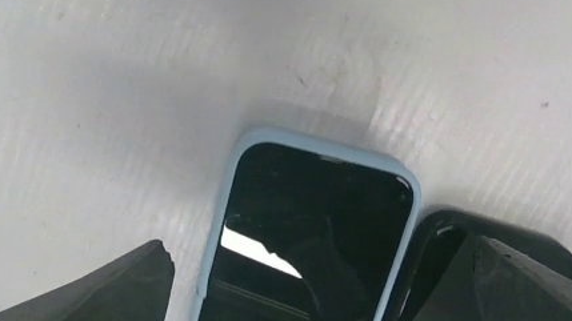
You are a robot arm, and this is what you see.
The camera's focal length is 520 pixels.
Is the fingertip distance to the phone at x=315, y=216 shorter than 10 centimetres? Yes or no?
yes
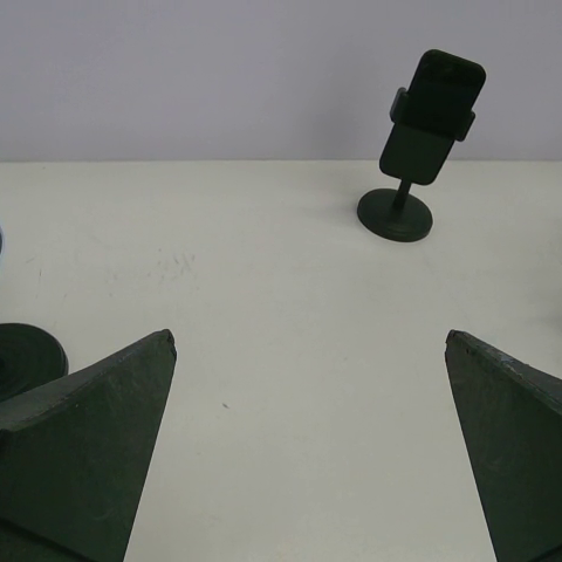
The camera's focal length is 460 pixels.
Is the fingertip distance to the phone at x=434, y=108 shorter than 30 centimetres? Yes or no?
no
